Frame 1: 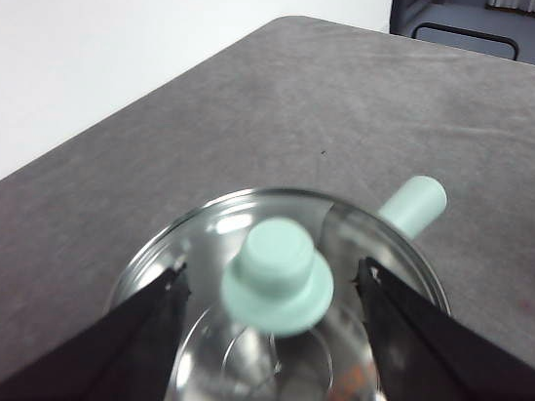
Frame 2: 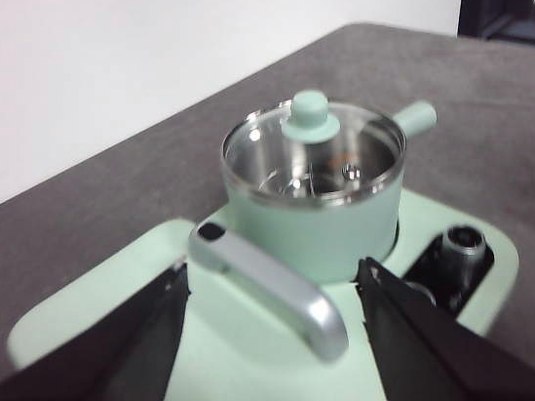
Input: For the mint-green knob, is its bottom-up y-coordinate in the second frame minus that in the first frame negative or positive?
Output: positive
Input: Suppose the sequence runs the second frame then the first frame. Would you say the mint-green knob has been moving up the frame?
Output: no
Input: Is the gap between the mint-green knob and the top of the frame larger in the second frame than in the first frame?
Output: no
